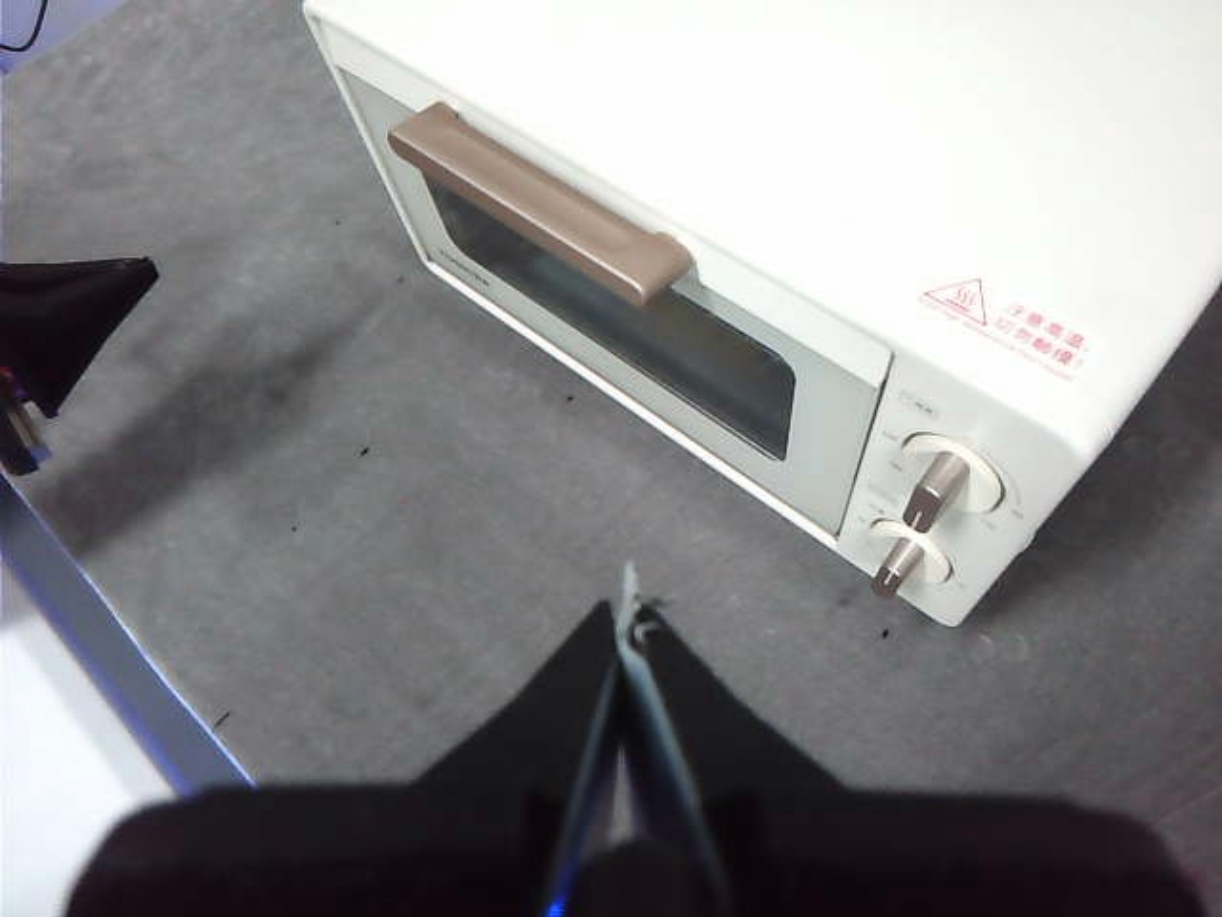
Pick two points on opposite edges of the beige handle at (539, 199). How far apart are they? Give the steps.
Real size ≈ 2.5 cm
Edge pixels: (519, 233), (554, 176)
Size in pixels = √((554 - 519)² + (233 - 176)²) = 67 px
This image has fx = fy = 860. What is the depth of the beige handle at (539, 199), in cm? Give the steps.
Distance = focal length · real size / size in pixels = 860 · 2.5 / 67 = 32.1 cm
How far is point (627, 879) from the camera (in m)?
0.074
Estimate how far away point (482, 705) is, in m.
0.424
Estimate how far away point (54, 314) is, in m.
0.391
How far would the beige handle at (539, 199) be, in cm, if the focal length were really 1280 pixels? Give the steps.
Distance = focal length · real size / size in pixels = 1280 · 2.5 / 67 = 47.8 cm
